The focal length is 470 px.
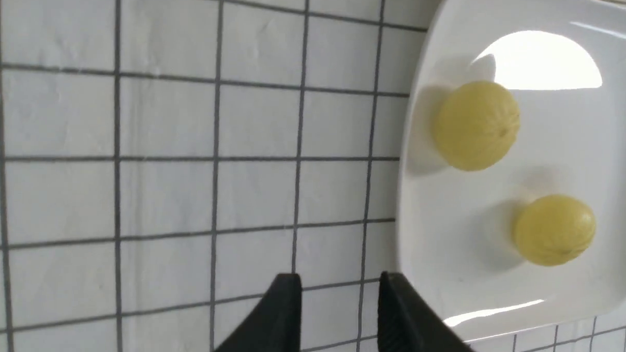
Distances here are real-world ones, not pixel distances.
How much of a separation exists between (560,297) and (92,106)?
13.79 inches

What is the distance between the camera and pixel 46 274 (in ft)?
0.737

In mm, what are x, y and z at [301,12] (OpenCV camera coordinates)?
(-6, -89, 257)

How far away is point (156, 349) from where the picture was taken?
251 mm

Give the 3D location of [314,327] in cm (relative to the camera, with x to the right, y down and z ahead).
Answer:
(0.1, 9.5, 28.9)

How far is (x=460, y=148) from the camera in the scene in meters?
0.274

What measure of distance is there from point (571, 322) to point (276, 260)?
10.84 inches

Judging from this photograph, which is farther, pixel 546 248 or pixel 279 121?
pixel 546 248

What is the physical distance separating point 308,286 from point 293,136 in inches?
3.60

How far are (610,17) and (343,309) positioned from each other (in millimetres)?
277

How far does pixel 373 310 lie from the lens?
305mm

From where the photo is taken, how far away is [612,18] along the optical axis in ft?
1.085

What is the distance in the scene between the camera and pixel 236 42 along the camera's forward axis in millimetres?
245

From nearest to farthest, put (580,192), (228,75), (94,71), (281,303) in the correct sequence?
(281,303)
(94,71)
(228,75)
(580,192)

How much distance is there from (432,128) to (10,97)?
0.730 ft

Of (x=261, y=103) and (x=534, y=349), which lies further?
(x=534, y=349)

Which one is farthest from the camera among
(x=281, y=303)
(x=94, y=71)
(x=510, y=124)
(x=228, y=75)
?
(x=510, y=124)

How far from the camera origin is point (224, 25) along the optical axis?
0.241m

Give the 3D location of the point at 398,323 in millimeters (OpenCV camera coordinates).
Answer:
(17, 29, 92)

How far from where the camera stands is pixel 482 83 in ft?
0.907

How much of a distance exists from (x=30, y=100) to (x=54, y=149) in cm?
2.3

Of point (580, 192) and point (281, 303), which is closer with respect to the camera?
point (281, 303)

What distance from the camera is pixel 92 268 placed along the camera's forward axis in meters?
0.232
